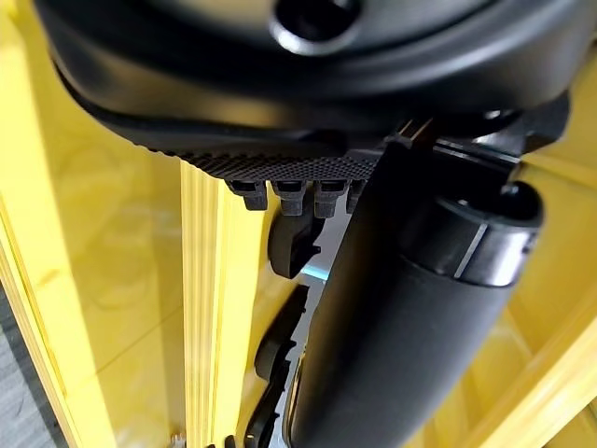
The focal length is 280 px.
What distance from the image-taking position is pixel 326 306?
70mm

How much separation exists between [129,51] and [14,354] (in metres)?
0.960

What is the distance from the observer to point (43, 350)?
538mm

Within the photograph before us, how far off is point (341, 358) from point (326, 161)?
56 millimetres

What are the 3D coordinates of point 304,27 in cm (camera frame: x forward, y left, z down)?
(4.1, 0.1, -3.0)

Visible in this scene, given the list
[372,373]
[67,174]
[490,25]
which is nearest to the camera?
[490,25]

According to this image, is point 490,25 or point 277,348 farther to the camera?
point 277,348

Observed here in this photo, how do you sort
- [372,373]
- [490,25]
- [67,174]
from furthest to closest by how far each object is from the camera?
[67,174] → [372,373] → [490,25]

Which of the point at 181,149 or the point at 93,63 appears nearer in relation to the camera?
the point at 93,63

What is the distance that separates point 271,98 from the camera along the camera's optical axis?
0.162ft

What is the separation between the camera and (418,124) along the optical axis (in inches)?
2.18

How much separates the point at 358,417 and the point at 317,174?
7.1 cm

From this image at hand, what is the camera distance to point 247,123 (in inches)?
2.23

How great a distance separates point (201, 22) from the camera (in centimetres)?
4.1

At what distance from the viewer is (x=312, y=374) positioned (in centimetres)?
7.5

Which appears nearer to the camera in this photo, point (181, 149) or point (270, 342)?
point (181, 149)

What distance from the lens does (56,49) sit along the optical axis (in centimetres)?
4.4

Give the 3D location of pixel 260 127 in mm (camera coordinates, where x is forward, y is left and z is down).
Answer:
(58, 10, -22)

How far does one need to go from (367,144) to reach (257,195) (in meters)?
0.090

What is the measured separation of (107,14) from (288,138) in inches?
1.34

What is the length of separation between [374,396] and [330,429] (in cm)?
2.1

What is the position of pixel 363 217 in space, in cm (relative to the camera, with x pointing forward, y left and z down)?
(6.2, -1.1, -0.4)

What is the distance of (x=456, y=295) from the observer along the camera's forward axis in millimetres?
53
